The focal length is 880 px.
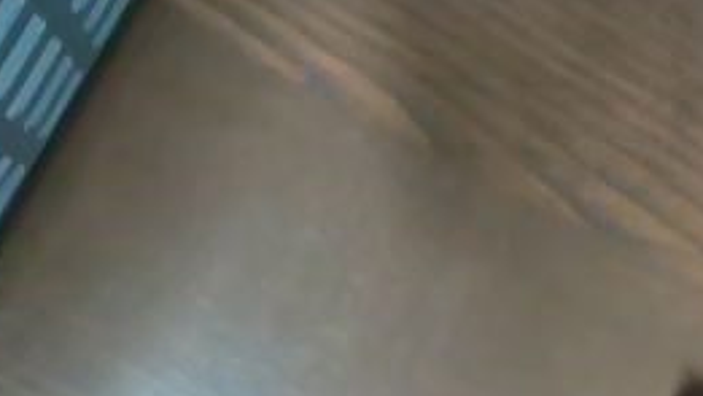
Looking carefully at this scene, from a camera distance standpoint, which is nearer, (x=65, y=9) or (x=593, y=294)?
(x=65, y=9)

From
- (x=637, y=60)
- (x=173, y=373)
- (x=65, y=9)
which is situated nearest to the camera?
(x=65, y=9)

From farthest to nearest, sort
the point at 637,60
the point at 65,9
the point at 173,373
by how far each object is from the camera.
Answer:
the point at 637,60
the point at 173,373
the point at 65,9

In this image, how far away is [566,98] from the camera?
0.377m

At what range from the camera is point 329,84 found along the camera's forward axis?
0.374 metres

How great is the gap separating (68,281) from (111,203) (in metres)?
0.033

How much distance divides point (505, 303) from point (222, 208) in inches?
4.76

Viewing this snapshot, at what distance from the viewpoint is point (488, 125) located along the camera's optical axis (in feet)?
1.227

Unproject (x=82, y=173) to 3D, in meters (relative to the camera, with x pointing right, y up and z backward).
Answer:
(-0.101, 0.009, -0.366)

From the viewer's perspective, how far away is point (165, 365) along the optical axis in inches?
14.04

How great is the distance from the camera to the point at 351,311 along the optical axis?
0.361 meters

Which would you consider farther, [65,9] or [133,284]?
[133,284]

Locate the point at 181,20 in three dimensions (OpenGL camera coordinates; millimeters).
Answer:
(-66, 72, -376)

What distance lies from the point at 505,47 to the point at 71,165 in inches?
7.15

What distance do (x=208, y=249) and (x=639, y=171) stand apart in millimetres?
185

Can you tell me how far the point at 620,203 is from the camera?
0.371 metres

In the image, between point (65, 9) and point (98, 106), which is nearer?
point (65, 9)

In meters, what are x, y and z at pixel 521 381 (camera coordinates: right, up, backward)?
(0.071, -0.077, -0.359)

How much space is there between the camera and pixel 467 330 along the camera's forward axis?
362mm

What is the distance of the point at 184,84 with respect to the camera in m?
0.372

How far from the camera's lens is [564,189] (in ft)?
1.217

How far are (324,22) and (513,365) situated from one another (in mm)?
164

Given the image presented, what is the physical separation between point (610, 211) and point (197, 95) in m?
0.179
